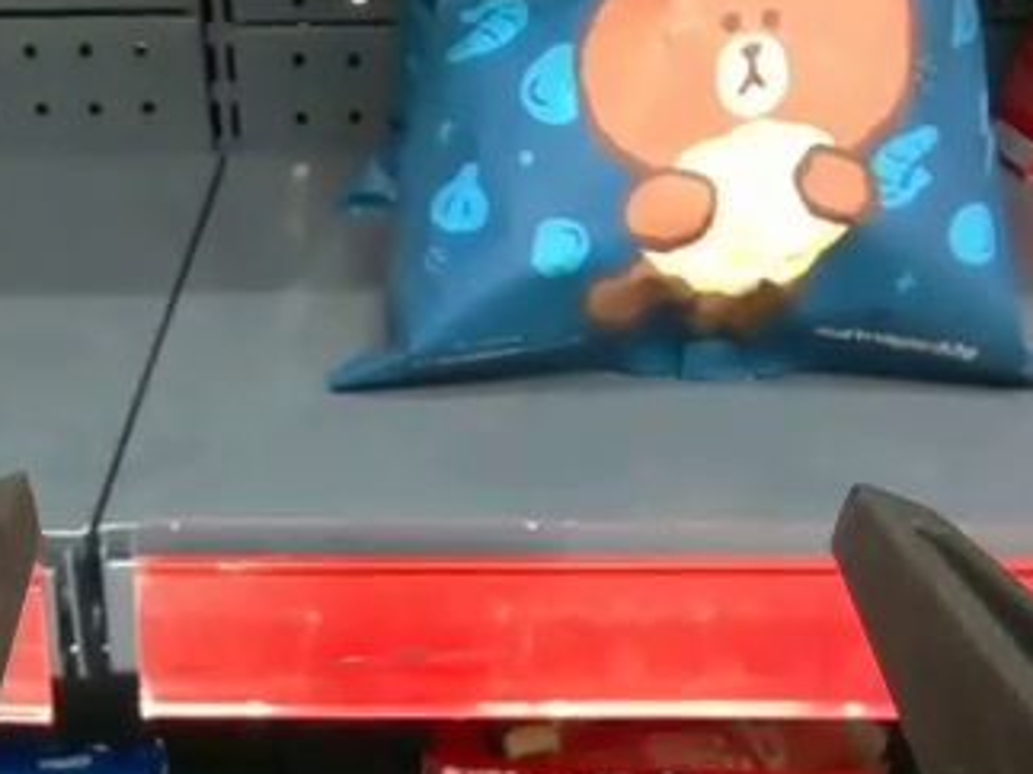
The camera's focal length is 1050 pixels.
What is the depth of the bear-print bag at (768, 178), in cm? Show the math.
Physical size ≈ 16.8 cm
Edges: (397, 180), (995, 177)
Size in pixels = √((995 - 397)² + (180 - 177)²) = 598 px
Distance = focal length · physical size / size in pixels = 1050 · 16.8 / 598 = 29.5 cm
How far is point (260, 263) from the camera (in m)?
0.40
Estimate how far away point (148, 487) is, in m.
0.28
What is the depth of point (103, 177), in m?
0.48
